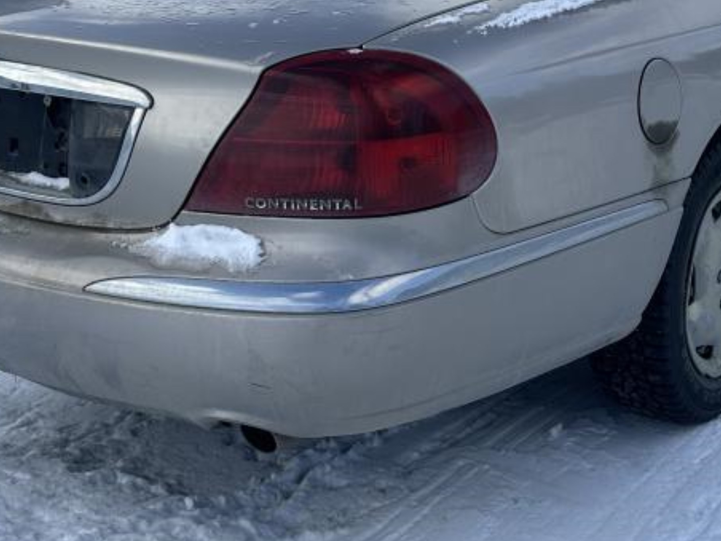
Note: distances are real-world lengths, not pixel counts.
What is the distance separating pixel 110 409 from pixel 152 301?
1.08 metres

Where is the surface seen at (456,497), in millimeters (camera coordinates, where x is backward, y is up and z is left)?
(-2615, -507, -219)

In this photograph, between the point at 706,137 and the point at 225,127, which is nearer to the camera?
the point at 225,127

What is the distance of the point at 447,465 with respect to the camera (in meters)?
2.74

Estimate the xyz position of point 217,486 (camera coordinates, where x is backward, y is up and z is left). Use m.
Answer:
(-2.64, -0.48, 0.32)

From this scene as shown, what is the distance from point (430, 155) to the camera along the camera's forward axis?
6.52ft

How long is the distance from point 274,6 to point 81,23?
38 cm

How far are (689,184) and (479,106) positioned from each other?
0.76 m

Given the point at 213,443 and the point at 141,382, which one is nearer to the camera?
the point at 141,382

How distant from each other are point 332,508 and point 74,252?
2.78ft

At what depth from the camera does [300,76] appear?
1.96 meters

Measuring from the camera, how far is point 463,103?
2.01m

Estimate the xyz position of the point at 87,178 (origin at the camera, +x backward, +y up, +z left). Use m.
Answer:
(-2.15, 0.17, 0.51)

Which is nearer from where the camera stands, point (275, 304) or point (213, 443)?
point (275, 304)

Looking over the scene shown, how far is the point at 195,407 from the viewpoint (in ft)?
6.81

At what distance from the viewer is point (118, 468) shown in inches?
107

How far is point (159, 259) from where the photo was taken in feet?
6.69

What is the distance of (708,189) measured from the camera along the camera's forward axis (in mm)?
2648

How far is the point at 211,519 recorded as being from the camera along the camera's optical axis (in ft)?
8.24

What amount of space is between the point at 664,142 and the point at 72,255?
1258 mm

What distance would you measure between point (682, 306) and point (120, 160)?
1.34 metres
